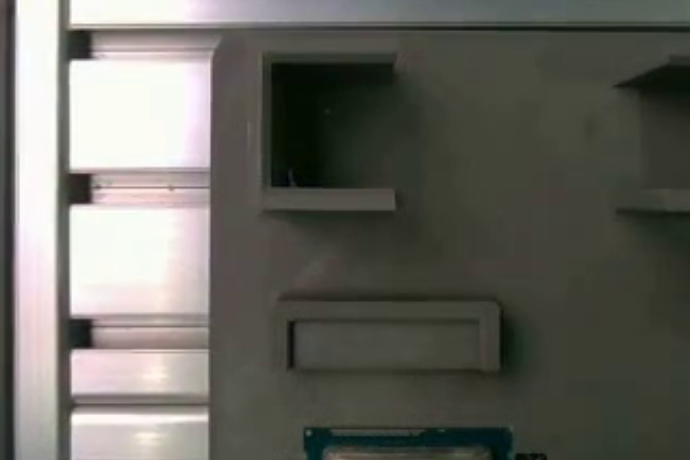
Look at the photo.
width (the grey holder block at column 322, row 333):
18 mm
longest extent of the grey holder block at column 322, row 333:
56 mm
